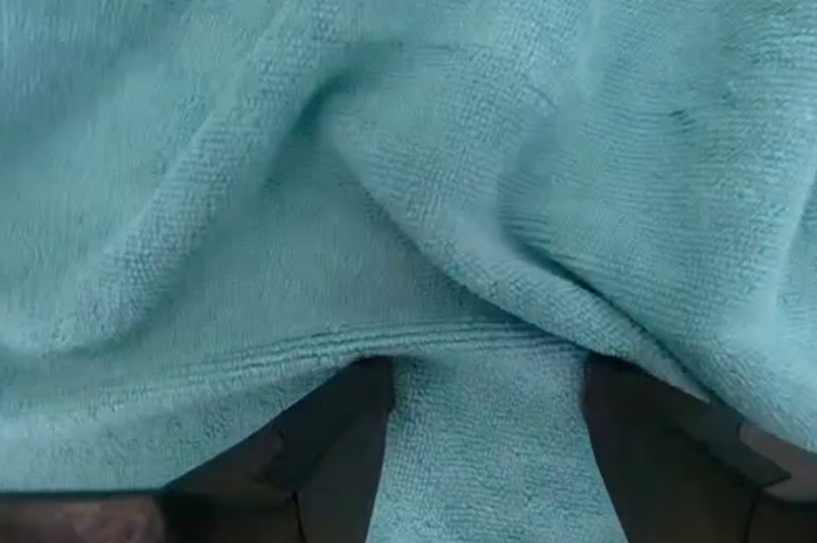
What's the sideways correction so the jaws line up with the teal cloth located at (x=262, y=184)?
Left 1.7 inches

